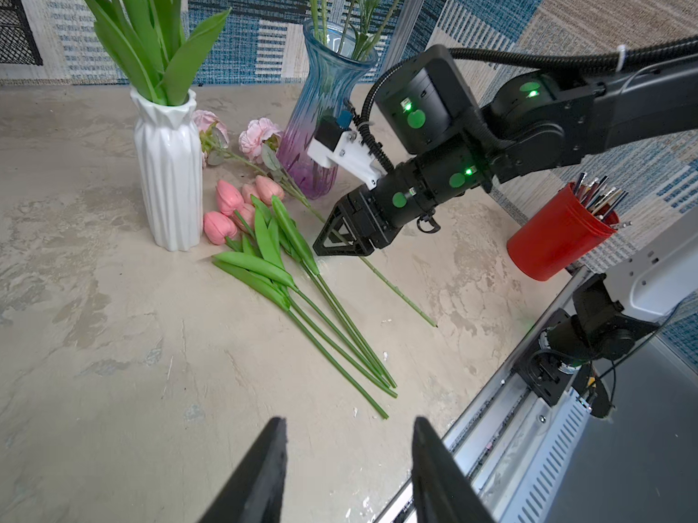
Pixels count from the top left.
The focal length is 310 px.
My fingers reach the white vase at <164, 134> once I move 166 mm left, 55 mm up and 232 mm forward.
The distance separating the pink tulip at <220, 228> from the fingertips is 354 mm.
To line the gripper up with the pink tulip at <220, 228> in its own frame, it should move 167 mm left and 59 mm down.
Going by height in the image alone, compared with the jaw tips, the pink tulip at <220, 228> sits higher.
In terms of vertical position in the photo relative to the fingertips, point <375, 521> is further down.
